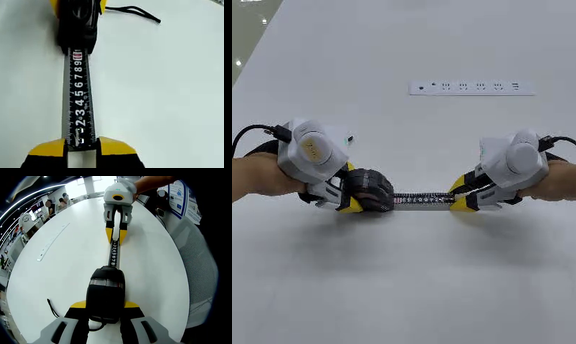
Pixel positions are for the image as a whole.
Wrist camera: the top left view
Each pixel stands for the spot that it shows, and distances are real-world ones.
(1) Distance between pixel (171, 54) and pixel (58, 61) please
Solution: 0.169 m
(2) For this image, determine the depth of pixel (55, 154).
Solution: 0.084 m
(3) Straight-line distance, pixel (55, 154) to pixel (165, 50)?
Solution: 0.215 m
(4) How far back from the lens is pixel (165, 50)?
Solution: 0.239 m
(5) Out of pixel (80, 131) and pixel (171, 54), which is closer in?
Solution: Pixel (80, 131)
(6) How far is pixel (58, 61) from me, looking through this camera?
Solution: 0.183 m
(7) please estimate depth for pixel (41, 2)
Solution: 0.263 m
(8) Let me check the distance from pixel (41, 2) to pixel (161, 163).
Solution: 0.326 m
